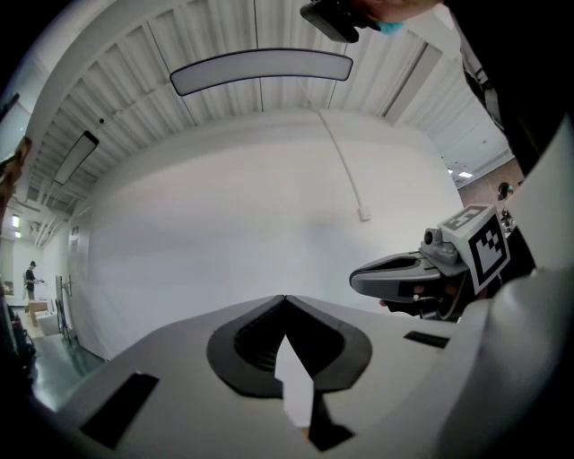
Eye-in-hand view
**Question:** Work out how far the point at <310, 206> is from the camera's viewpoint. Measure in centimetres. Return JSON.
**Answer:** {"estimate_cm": 83.8}

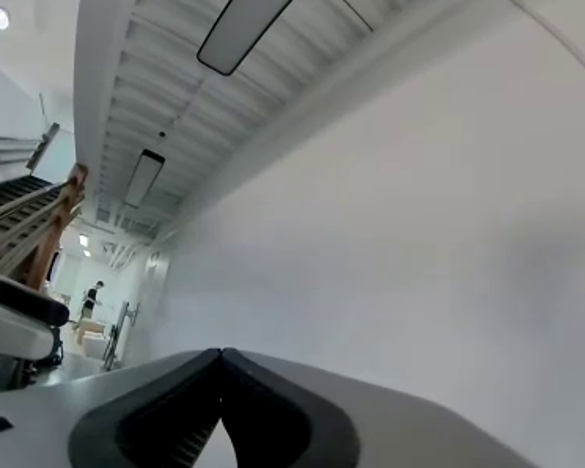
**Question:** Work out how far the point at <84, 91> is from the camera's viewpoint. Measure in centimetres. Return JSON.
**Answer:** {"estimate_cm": 101.8}

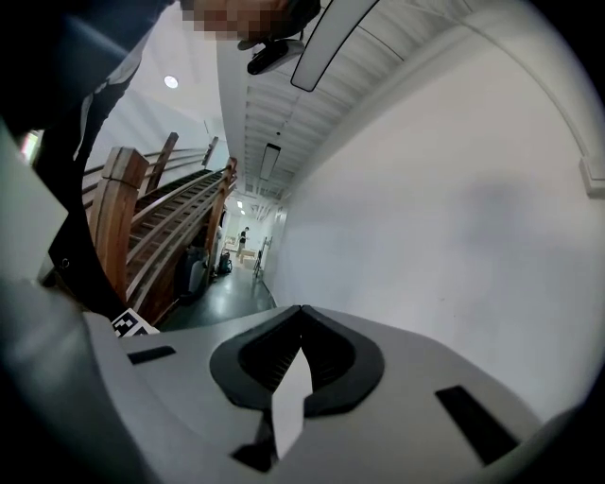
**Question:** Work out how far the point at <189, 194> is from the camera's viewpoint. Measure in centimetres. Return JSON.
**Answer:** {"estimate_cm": 210.1}

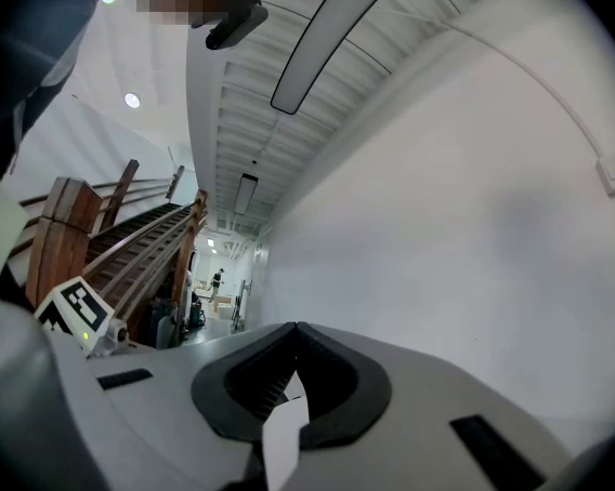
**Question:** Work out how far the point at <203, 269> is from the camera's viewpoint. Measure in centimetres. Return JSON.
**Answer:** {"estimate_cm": 374.5}

